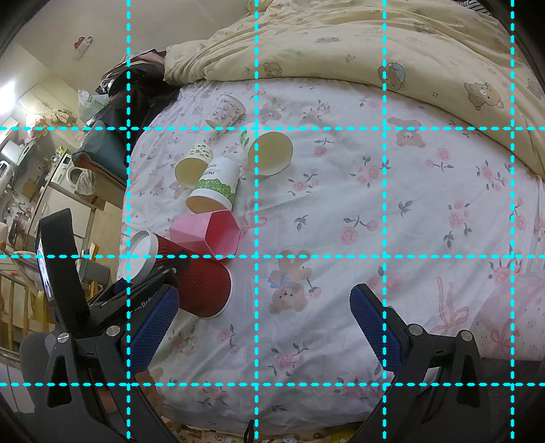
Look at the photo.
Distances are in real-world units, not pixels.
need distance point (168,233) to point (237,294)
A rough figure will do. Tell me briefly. Somewhere around 0.20 metres.
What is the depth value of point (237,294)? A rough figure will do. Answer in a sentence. I'd say 0.26 metres.
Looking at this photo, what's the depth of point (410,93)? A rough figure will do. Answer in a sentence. That's 0.22 metres.
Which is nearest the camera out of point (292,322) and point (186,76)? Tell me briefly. Point (292,322).
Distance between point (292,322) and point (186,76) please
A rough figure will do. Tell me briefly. approx 0.98 metres
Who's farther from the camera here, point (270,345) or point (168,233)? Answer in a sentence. Point (168,233) is deeper.
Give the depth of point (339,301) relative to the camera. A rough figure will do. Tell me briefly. Roughly 0.19 metres.
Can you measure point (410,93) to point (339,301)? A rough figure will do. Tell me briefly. About 0.33 metres.
